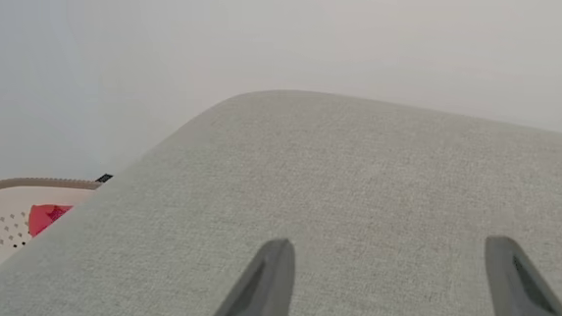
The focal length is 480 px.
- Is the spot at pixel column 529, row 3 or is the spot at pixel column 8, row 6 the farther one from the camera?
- the spot at pixel column 8, row 6
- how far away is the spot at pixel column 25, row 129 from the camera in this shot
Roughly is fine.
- 886 millimeters
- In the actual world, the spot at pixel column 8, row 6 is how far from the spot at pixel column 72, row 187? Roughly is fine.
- 277 millimeters
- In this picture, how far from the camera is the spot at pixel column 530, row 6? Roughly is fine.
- 580 millimeters
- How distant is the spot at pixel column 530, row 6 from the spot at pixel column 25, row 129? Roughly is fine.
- 792 millimeters
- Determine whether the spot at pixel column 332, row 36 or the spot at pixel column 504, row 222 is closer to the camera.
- the spot at pixel column 504, row 222
